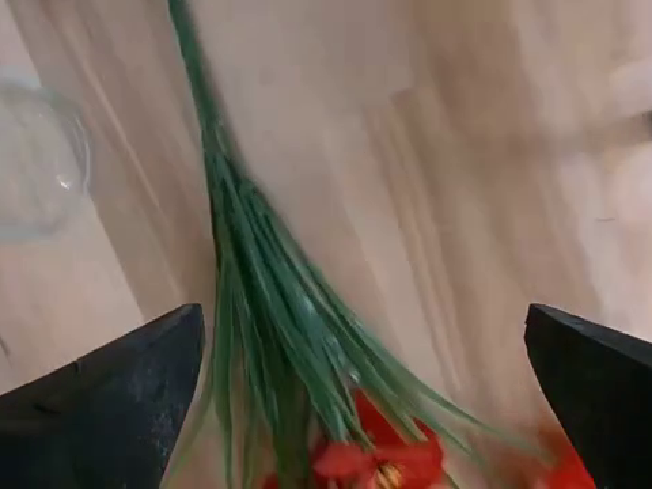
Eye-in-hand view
Depth reading at the point at (374, 155)? Give it in mm. A rough figure will do.

158

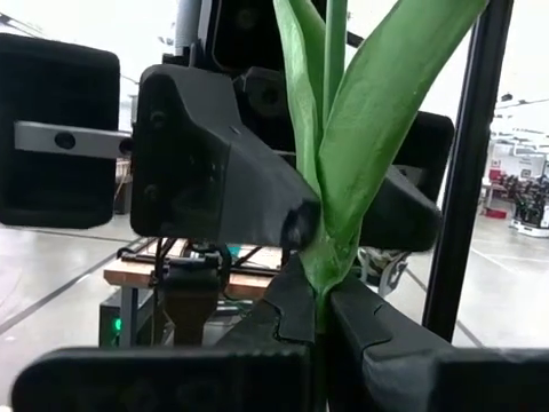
Depth reading at the point at (254, 337)? Give it in mm. A rough figure will do.

60

